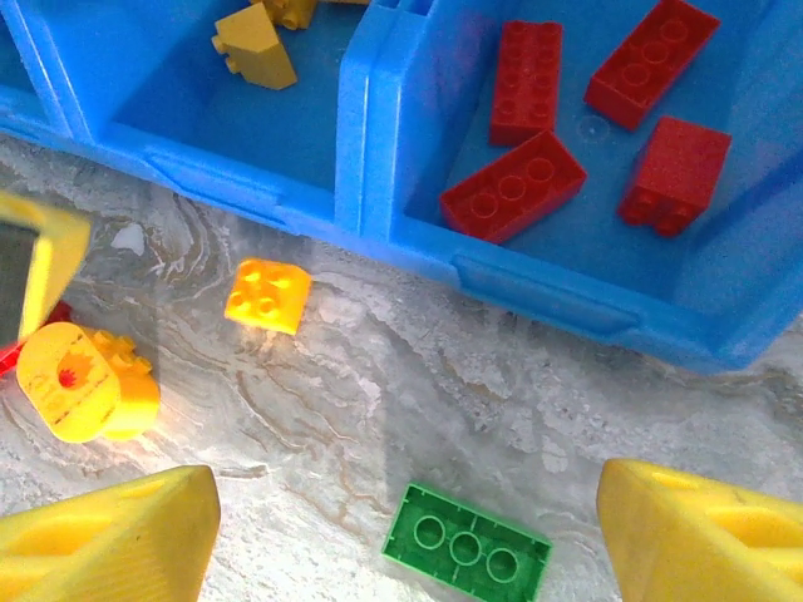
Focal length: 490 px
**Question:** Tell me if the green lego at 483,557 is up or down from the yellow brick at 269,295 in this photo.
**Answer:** down

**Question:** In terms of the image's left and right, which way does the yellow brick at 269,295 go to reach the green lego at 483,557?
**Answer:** right

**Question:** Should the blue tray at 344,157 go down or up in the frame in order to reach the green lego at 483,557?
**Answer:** down

